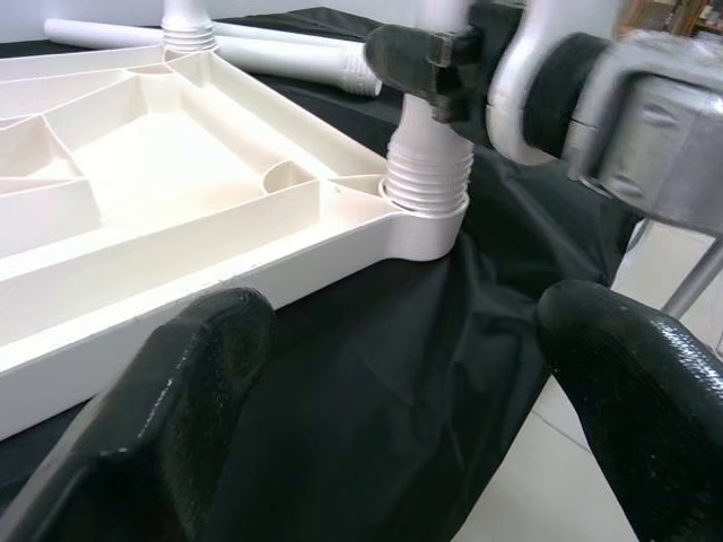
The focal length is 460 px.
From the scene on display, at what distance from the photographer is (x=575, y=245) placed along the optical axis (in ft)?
0.900

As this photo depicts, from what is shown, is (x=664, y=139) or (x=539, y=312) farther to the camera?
(x=664, y=139)

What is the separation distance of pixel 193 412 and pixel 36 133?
0.269m

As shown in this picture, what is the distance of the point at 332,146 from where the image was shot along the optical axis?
0.931ft

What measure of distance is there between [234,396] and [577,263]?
23.2cm

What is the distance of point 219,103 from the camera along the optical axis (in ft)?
1.068

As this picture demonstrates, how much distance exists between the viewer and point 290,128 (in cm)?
30.7

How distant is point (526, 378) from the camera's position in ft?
0.642

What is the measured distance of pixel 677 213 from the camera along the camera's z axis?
0.132 metres

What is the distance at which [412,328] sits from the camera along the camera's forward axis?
0.211m

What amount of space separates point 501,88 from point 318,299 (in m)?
0.121

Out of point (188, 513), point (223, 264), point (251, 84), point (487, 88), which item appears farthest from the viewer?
point (251, 84)

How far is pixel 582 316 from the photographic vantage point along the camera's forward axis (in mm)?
83

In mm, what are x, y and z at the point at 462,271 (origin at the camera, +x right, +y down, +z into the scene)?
(49, -1, 247)

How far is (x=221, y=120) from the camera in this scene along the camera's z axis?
1.023 feet

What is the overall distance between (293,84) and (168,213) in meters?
0.208

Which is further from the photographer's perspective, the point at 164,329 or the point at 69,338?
the point at 69,338

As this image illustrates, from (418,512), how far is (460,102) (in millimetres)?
148

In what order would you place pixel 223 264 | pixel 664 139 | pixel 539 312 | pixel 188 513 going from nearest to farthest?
pixel 188 513 → pixel 539 312 → pixel 664 139 → pixel 223 264

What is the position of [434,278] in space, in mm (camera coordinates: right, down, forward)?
(33, 3, 241)

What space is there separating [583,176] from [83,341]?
0.171 metres

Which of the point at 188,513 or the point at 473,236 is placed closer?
the point at 188,513

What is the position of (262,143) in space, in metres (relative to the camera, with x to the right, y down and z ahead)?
(-0.067, -0.081, 0.289)
